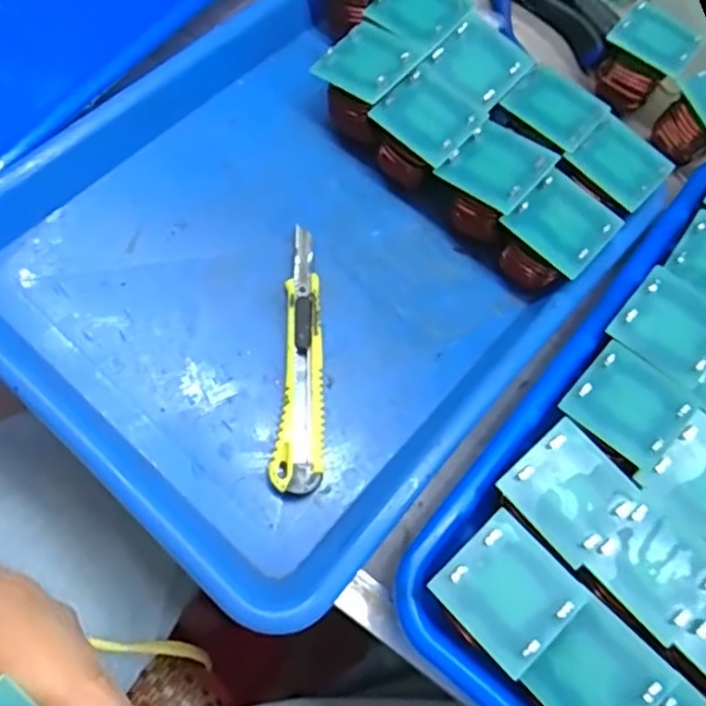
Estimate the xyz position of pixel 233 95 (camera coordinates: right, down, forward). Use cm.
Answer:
(-7.1, -15.1, 37.7)

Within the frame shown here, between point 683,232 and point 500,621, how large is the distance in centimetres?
22.6

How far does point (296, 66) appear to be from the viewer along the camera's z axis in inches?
15.67

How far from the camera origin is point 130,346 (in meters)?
0.316

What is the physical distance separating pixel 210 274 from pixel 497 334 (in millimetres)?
157

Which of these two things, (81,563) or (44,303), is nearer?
(44,303)

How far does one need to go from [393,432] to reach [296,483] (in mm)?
58

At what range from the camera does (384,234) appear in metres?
0.363

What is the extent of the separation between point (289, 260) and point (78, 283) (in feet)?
0.355

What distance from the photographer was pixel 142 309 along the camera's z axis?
0.325m

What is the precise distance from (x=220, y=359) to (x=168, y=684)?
0.296 meters

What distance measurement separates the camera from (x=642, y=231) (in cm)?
36.1

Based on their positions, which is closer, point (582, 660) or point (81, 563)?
point (582, 660)

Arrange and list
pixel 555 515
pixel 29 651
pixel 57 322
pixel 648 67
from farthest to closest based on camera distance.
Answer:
pixel 648 67
pixel 57 322
pixel 555 515
pixel 29 651

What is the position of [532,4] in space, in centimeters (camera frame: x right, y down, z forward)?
(12.1, -23.5, 43.9)

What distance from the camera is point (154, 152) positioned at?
352 mm

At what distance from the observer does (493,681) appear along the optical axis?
0.868 ft

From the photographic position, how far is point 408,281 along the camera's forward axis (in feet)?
1.166

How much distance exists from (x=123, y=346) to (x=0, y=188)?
0.095 metres

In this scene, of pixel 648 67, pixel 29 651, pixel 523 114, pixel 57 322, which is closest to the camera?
pixel 29 651

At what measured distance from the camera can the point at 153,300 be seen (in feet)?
1.075

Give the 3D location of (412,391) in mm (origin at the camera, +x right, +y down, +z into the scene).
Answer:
(31, 20, 334)

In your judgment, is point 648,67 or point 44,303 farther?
point 648,67
